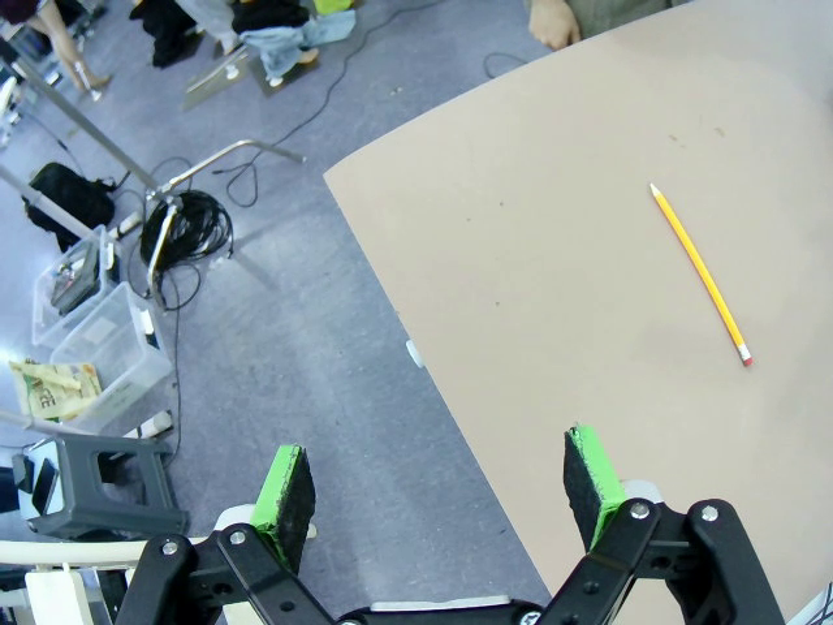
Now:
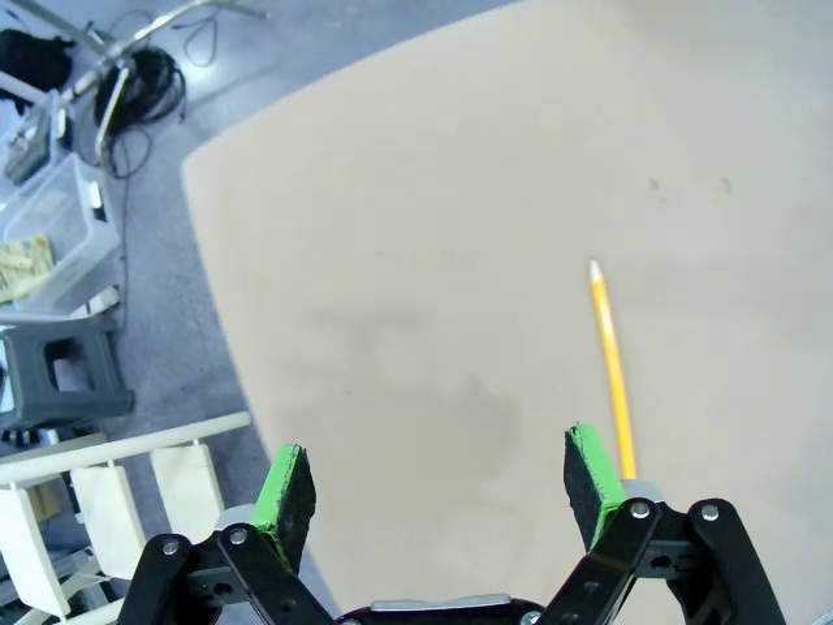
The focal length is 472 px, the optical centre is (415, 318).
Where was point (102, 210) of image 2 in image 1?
[154, 337]
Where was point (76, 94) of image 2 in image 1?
[120, 233]
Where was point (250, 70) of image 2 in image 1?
[293, 207]
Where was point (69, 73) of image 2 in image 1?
[112, 215]
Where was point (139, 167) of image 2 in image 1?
[190, 299]
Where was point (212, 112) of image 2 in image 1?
[261, 247]
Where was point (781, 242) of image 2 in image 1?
[769, 159]
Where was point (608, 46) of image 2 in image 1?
[619, 70]
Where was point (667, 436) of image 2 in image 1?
[744, 293]
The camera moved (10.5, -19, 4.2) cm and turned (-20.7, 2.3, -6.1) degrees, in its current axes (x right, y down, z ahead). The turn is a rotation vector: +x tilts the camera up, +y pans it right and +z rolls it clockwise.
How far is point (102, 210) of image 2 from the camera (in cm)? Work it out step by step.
Match in image 1: (154, 337)
Lens distortion: too large to triangulate
Depth by eye ~ 133.3 cm
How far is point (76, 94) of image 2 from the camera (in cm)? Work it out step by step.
Match in image 1: (120, 233)
Lens distortion: too large to triangulate
Depth by eye ~ 143.9 cm
